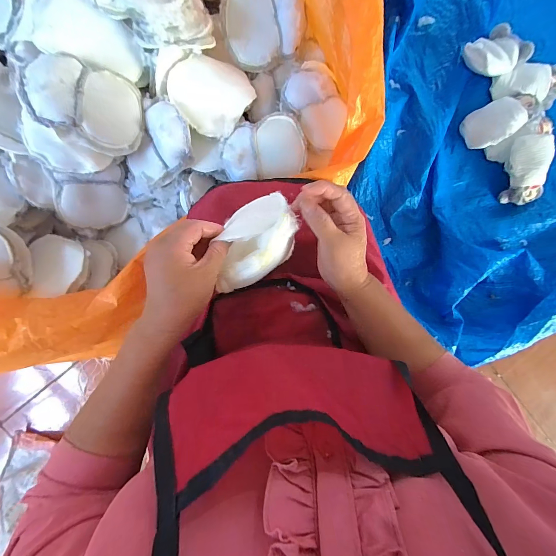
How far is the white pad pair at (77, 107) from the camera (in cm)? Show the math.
Edges: (25, 67), (143, 133)
Real size ≈ 23.3 cm
Size in the image = √((143 - 25)² + (133 - 67)²) = 135 px
Focal length ≈ 290 px
Distance from the camera = focal length · real size / size in the image = 290 · 23.3 / 135 = 50.1 cm
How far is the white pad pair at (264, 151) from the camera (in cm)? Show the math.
Edges: (222, 149), (306, 149)
Real size ≈ 17.4 cm
Size in the image = 306 - 222 = 84 px
Distance from the camera = focal length · real size / size in the image = 290 · 17.4 / 84 = 60.1 cm
